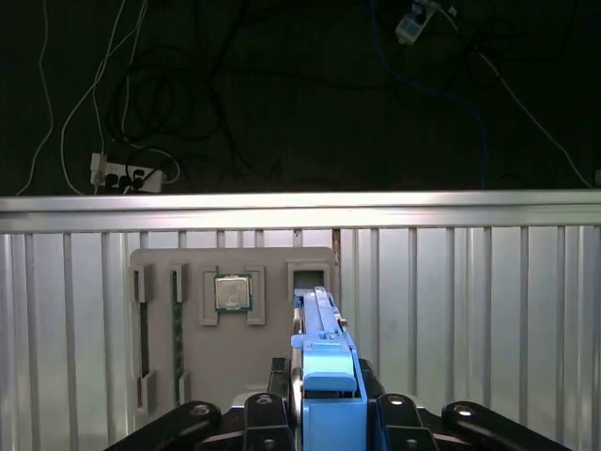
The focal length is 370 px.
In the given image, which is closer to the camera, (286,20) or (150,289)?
(150,289)

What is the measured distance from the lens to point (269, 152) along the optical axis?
1.215 metres

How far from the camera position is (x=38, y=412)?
38.7 centimetres

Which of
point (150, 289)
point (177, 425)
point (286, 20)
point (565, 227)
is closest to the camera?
point (177, 425)

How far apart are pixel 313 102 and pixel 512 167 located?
2.305ft

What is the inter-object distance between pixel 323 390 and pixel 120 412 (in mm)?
364

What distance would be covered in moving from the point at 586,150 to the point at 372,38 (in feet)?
2.680

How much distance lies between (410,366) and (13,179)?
4.523 ft

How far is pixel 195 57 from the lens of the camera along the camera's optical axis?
3.954 feet

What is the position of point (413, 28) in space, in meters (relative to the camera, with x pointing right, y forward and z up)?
(0.367, 1.195, 0.655)

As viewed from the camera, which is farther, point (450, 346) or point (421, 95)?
point (421, 95)

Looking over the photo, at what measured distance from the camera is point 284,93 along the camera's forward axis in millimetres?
1210

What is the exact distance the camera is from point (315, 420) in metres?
0.114

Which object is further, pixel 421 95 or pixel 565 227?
pixel 421 95

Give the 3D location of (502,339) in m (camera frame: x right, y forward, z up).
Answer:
(0.216, 0.394, -0.117)

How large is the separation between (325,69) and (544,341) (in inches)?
41.45

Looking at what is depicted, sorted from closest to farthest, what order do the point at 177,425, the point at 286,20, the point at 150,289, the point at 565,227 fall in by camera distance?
1. the point at 177,425
2. the point at 150,289
3. the point at 565,227
4. the point at 286,20

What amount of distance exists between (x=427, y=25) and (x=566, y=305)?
3.660 ft

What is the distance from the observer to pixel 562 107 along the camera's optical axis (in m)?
1.236

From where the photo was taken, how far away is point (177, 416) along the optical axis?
0.099m

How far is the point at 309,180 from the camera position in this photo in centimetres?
122.1

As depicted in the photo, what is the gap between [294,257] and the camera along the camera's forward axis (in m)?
0.378

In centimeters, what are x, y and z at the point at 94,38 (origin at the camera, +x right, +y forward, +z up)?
(-67.9, 120.8, 63.3)
